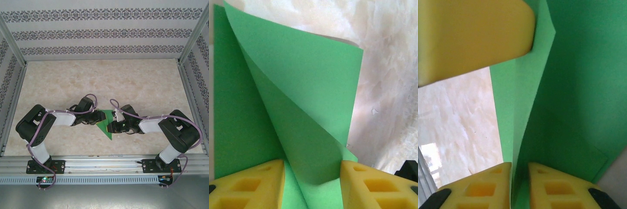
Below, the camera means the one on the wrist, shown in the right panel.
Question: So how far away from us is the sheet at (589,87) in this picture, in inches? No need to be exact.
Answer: It's about 3 in away.

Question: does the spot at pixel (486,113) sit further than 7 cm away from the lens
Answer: Yes

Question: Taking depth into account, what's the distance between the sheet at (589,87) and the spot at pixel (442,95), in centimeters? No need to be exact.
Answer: They're about 17 cm apart.

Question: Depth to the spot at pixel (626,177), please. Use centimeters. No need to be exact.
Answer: I'd estimate 7 cm.

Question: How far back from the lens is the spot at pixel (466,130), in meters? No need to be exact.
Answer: Maybe 0.15 m.

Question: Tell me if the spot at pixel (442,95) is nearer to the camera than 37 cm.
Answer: Yes

